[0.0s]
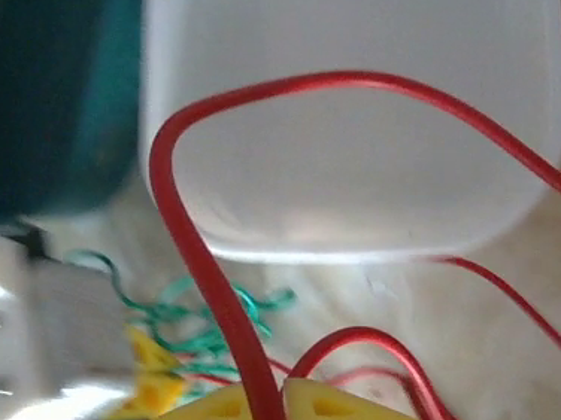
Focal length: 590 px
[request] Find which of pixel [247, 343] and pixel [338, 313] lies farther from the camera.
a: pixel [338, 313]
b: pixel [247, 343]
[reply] a
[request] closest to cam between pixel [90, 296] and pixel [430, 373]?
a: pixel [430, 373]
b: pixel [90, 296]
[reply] b
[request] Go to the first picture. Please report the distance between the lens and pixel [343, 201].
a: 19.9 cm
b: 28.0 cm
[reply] b
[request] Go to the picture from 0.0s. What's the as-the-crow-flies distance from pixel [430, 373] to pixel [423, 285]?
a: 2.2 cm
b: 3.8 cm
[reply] b
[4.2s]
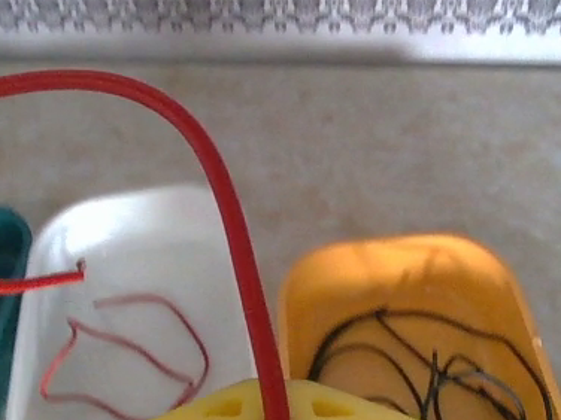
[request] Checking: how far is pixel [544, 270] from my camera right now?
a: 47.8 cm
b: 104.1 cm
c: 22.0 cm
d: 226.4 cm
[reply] a
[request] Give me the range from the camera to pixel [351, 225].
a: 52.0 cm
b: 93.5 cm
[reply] a
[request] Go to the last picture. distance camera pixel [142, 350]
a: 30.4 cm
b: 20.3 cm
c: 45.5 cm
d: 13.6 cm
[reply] c
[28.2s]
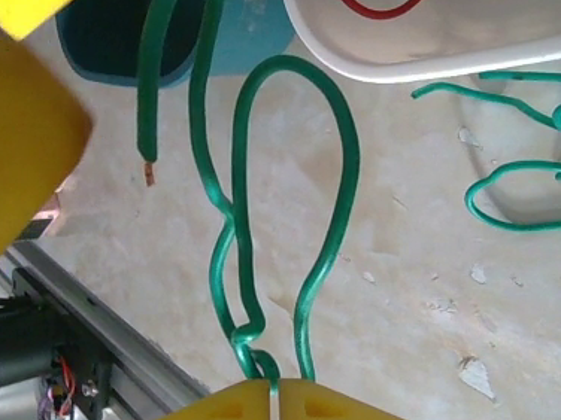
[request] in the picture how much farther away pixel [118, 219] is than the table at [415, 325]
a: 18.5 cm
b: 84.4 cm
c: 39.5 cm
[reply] a
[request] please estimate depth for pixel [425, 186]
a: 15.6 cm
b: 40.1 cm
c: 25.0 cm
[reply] c
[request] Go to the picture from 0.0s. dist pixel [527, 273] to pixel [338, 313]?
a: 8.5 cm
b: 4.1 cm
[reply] a
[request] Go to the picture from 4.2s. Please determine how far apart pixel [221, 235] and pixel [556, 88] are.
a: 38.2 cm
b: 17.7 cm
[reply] a
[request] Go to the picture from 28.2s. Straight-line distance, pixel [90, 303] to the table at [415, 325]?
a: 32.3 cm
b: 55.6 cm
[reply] a
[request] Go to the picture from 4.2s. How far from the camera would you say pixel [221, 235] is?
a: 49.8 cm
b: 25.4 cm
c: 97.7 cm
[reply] a
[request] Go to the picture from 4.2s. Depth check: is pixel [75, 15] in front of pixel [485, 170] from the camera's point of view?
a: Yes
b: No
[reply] b
